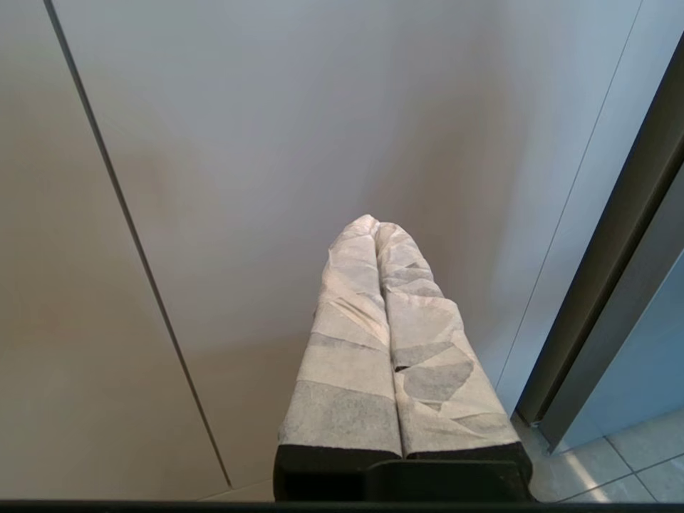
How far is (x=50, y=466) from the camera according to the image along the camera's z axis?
1.687 ft

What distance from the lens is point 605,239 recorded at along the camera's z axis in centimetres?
61.6

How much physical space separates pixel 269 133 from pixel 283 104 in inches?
0.96

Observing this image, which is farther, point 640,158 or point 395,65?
point 640,158

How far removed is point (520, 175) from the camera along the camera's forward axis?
48.3 cm

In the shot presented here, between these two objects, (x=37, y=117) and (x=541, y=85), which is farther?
(x=541, y=85)

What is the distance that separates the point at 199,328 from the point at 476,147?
318mm

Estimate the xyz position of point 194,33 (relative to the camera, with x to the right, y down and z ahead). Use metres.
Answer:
(-0.093, -0.139, 0.290)

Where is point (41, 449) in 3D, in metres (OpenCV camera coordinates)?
(-0.327, 0.209, 0.491)

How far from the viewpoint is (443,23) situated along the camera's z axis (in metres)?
0.346

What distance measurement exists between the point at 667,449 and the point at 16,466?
3.493ft

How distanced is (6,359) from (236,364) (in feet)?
0.697

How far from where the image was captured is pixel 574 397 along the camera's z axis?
2.530 ft

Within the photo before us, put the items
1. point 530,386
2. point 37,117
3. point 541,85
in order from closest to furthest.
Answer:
point 37,117
point 541,85
point 530,386

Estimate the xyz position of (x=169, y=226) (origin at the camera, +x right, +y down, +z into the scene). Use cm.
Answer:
(-14.0, -2.4, 37.1)

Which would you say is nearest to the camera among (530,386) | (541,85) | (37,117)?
(37,117)

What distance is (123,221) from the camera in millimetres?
354

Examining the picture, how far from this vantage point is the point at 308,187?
39.7 centimetres

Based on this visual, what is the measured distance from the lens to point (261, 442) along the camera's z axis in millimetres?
636

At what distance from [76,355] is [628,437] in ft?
3.190

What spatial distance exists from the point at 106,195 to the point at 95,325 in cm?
13.7

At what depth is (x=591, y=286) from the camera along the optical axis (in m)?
0.663

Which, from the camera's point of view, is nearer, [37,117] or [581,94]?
[37,117]
